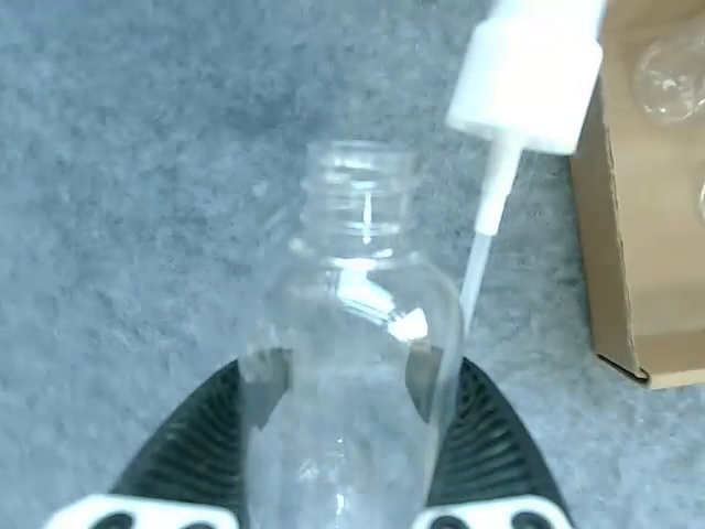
What is the distance between the camera and the surface at (624, 408), in millimeters?
=> about 233 mm
What's the range from the camera to the surface at (46, 32), in millimeters?
=> about 219 mm
Any idea how far the surface at (631, 21) is from the surface at (38, 213), in millimeters?
=> about 270 mm
Could you check if the surface at (38, 213) is closer to the camera than 500 mm? Reply YES or NO.
=> YES
How far away from the viewer does the surface at (631, 21) sit, in millimeters?
=> about 207 mm
